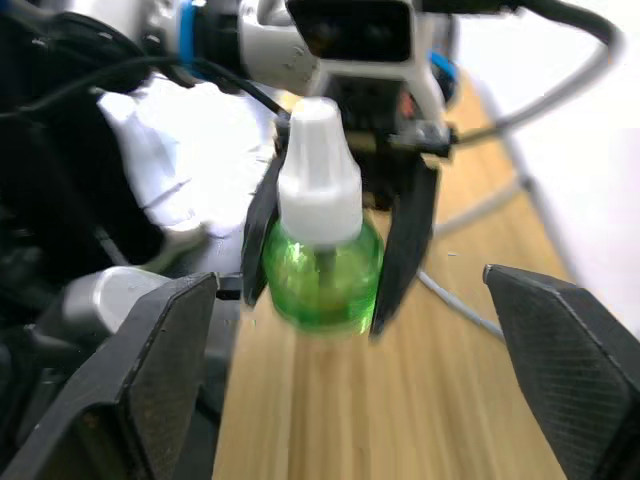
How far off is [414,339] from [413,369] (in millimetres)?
27

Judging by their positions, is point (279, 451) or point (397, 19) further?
point (279, 451)

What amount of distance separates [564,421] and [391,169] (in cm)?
12.0

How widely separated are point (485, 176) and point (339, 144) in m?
0.380

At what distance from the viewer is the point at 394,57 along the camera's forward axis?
0.477 feet

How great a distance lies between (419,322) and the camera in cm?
34.7

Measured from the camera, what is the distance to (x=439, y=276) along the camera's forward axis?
1.202 ft

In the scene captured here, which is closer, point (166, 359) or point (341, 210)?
point (166, 359)

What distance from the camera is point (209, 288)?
0.316 ft

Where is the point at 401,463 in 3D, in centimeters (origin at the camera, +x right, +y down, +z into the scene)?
(5.8, 16.1, 28.1)

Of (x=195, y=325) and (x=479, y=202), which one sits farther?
(x=479, y=202)

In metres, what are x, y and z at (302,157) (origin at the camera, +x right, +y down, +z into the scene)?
(-0.005, -0.024, 0.111)

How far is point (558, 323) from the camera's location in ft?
0.240

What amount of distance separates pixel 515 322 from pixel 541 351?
0.48 inches

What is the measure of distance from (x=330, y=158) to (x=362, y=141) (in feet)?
0.207

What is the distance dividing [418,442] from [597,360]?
10.31 inches

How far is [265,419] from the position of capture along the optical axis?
0.314 m

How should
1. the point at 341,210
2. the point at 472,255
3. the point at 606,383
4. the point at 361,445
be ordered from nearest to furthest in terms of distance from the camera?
the point at 606,383 < the point at 341,210 < the point at 361,445 < the point at 472,255

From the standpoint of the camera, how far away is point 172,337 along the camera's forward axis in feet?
0.246

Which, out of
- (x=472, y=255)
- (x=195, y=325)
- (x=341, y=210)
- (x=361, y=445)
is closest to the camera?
(x=195, y=325)

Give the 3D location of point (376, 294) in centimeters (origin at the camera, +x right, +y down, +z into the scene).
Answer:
(1.9, 1.9, 13.7)

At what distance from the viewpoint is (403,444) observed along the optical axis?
0.949 ft

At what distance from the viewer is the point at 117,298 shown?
385mm
